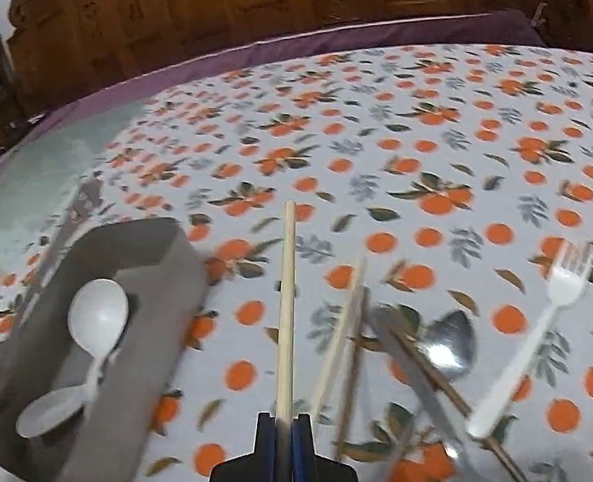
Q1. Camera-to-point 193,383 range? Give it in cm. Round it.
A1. 26 centimeters.

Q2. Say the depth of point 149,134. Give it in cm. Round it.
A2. 60 centimeters.

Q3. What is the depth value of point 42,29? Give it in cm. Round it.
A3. 145 centimeters.

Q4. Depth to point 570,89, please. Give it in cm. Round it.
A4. 41 centimeters.

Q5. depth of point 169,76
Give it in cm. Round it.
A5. 125 centimeters.

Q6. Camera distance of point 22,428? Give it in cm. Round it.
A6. 24 centimeters.

